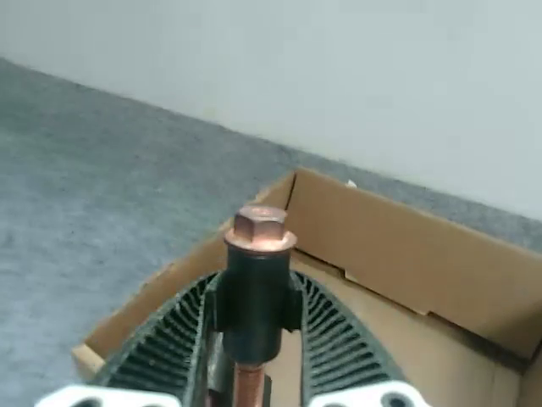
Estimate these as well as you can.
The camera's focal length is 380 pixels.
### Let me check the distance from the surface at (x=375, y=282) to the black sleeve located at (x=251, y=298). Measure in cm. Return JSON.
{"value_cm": 13.1}

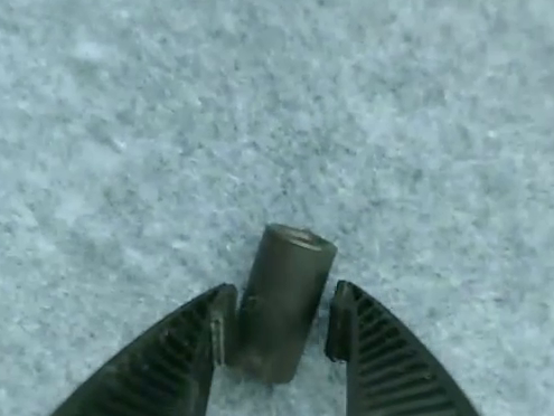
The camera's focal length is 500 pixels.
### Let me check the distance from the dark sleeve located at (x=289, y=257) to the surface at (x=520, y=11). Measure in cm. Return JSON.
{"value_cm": 7.7}

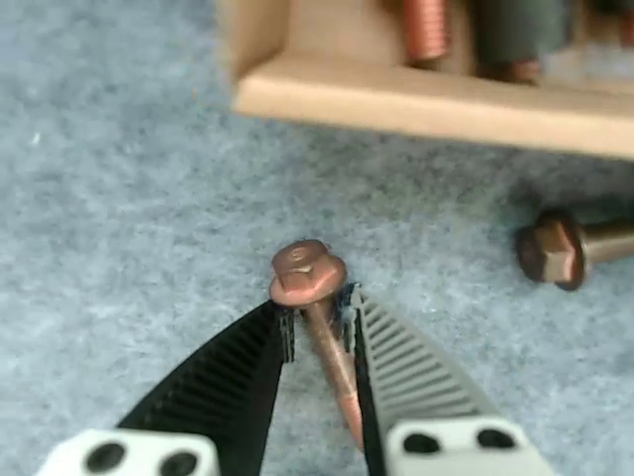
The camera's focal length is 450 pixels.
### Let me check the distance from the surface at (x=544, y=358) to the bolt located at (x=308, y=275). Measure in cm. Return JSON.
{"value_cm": 7.8}

